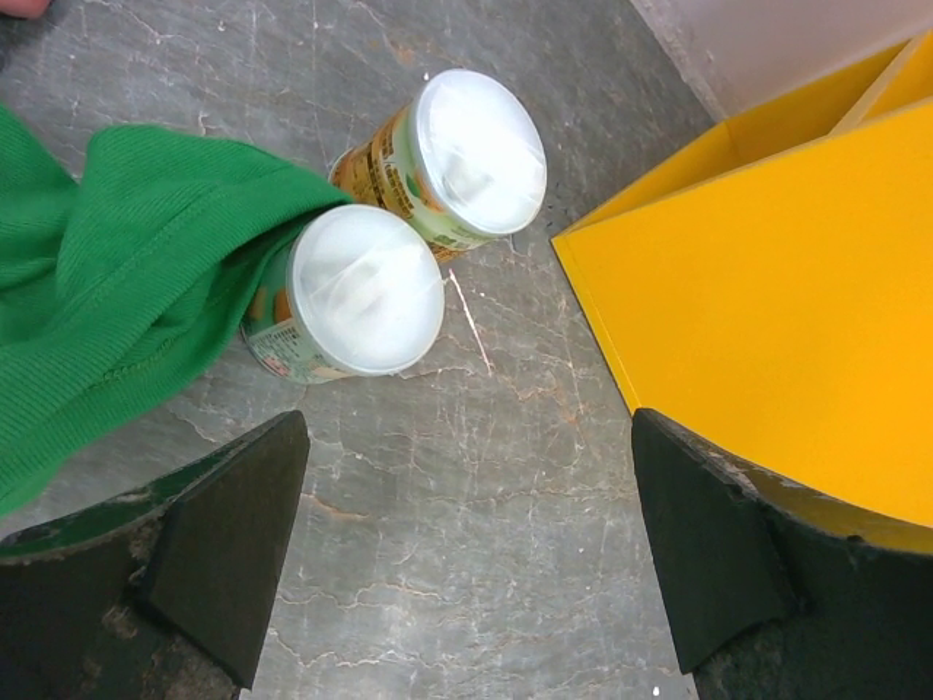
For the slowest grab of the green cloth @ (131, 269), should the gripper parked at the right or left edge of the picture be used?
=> Right
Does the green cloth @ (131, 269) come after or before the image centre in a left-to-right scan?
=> Before
